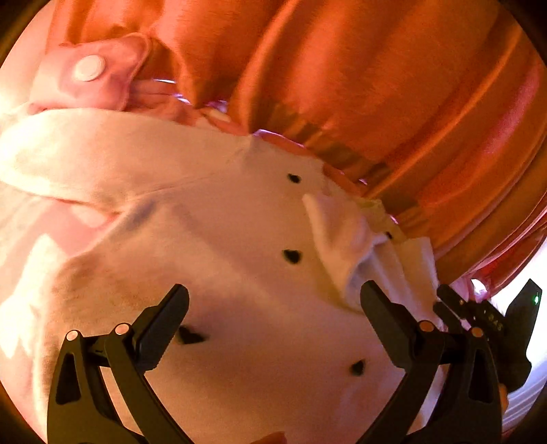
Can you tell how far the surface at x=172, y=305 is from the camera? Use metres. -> About 0.086 metres from the camera.
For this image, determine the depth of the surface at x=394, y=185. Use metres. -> I'd say 0.334 metres.
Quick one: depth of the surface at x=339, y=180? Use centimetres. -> Somewhere near 36.7 centimetres.
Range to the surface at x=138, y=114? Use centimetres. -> Estimated at 22.1 centimetres.
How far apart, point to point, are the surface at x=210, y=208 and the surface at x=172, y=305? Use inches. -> Just about 5.2 inches.
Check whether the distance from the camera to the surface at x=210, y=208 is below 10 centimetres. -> Nope.
